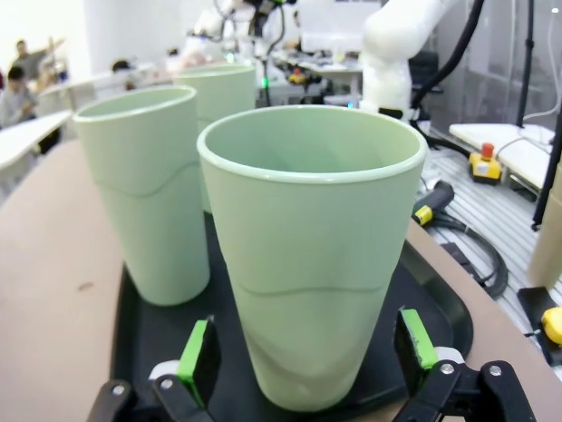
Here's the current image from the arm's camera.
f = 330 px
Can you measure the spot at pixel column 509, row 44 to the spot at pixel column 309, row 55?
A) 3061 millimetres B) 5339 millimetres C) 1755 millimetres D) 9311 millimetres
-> C
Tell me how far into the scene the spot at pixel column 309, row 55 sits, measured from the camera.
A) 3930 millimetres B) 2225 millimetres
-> B
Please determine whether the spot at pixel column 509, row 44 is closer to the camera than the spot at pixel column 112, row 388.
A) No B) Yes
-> A
